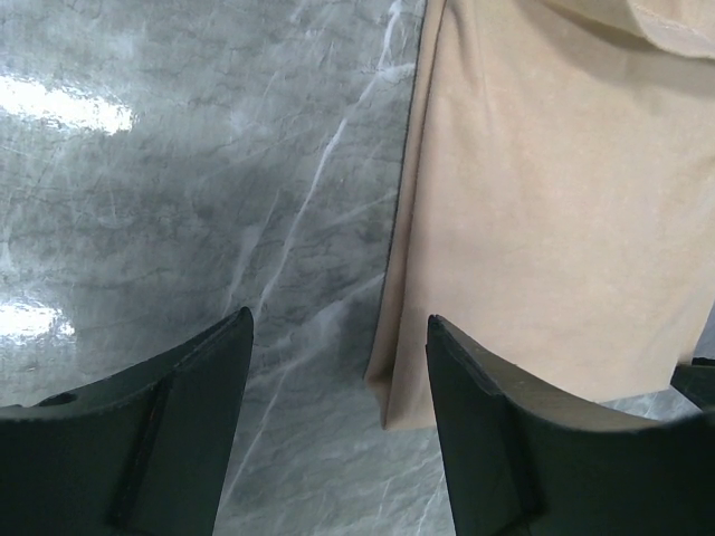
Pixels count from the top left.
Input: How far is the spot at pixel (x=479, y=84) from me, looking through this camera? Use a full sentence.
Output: The depth at the spot at pixel (x=479, y=84) is 6.5 inches.
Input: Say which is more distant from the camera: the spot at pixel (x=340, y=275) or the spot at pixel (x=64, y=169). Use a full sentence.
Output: Between the spot at pixel (x=340, y=275) and the spot at pixel (x=64, y=169), the more distant from the lens is the spot at pixel (x=340, y=275).
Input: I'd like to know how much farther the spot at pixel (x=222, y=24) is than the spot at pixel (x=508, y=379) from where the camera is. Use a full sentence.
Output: Along the optical axis, the spot at pixel (x=222, y=24) is offset behind the spot at pixel (x=508, y=379) by 1.7 inches.
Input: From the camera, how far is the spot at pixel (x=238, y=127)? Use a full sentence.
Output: The camera's distance to the spot at pixel (x=238, y=127) comes out to 5.5 inches.
